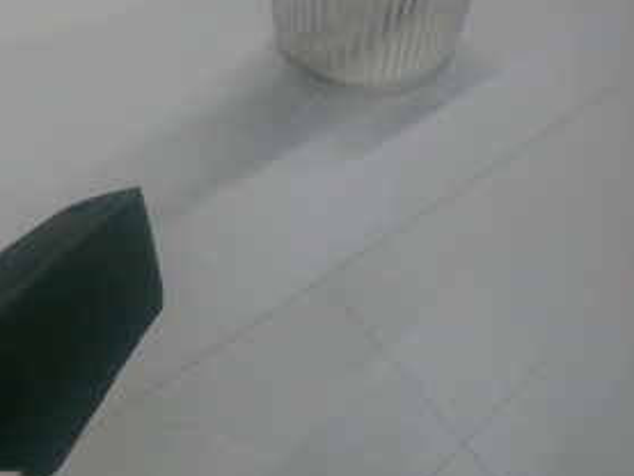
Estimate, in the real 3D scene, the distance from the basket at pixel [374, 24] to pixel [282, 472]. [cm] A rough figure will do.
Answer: 22cm
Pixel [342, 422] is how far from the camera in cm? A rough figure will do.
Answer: 19cm
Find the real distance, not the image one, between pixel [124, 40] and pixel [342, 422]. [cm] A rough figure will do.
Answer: 26cm
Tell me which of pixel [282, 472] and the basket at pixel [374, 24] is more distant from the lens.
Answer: the basket at pixel [374, 24]
